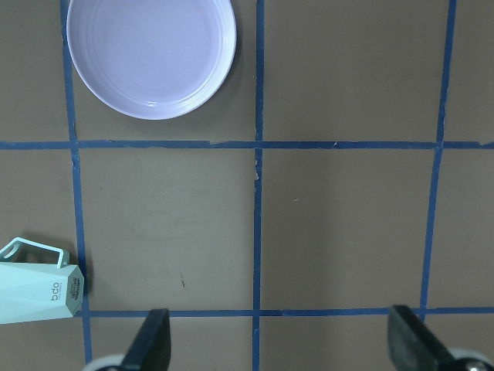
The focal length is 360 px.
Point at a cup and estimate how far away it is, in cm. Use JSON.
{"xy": [38, 292], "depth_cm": 43.4}
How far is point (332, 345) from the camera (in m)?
0.526
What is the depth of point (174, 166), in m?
0.478
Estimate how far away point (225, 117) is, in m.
0.468
